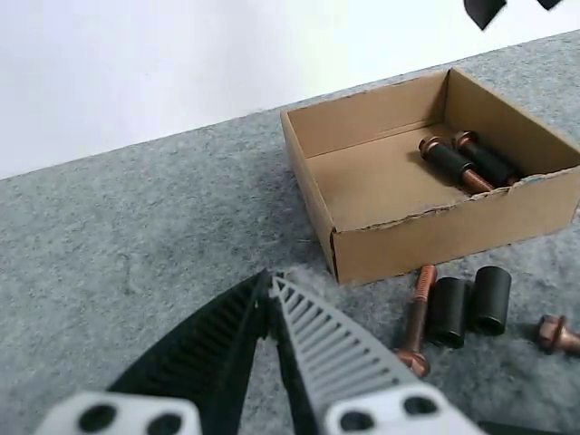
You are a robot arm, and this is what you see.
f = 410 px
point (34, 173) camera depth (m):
0.44
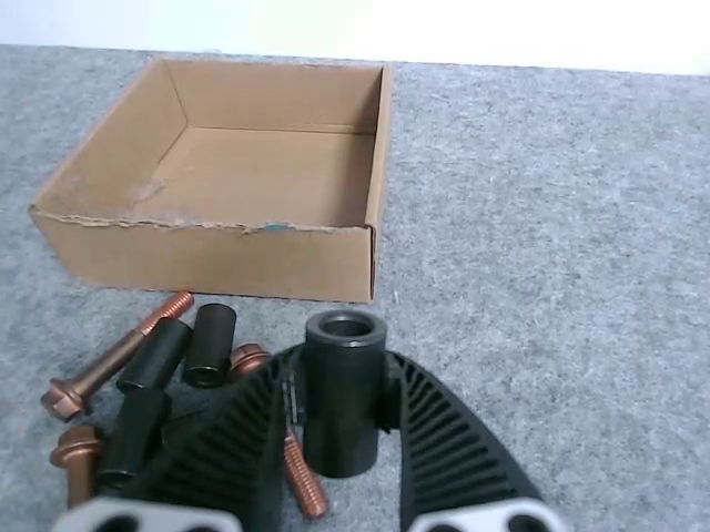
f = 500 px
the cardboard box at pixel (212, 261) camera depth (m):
0.23
